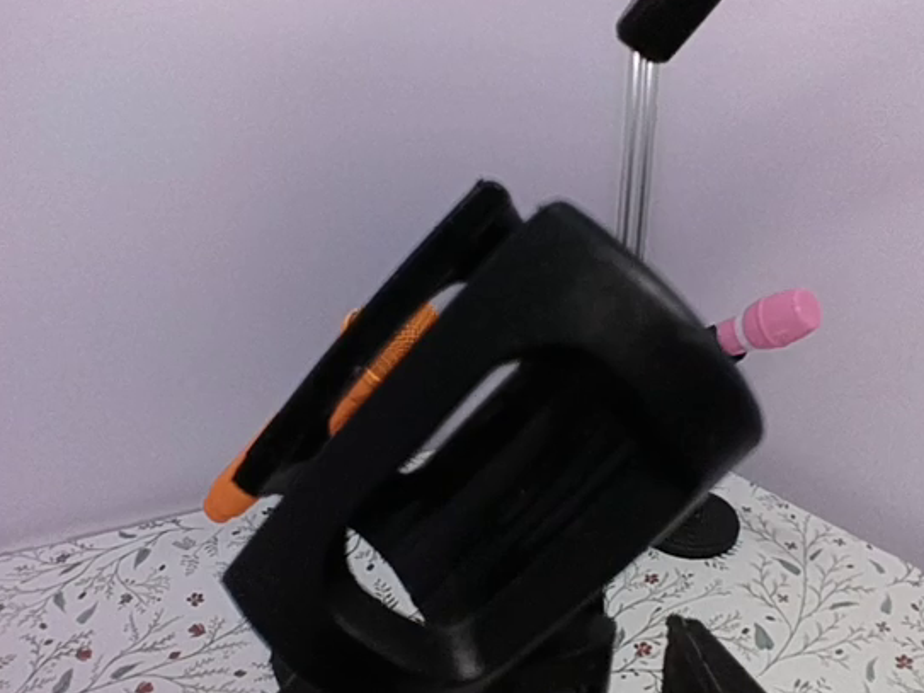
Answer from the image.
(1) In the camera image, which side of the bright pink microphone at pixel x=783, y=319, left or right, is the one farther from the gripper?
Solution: Right.
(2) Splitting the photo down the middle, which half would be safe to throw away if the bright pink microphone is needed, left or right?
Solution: Left.
